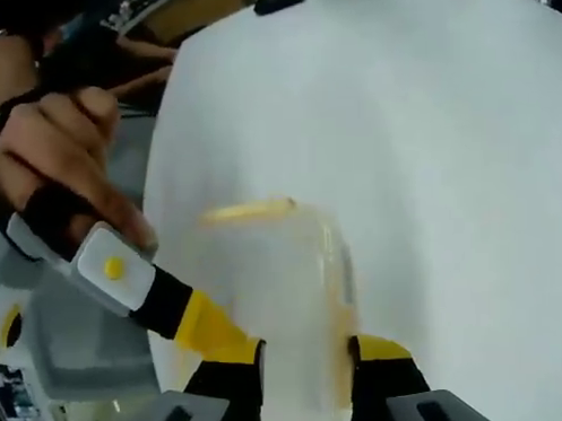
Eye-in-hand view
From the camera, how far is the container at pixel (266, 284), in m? 0.198
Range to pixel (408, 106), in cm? 19.5
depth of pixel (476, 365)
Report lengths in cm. 11.3
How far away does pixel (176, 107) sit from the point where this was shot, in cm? 32.8
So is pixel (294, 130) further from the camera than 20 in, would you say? no
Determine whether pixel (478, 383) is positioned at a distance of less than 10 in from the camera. yes
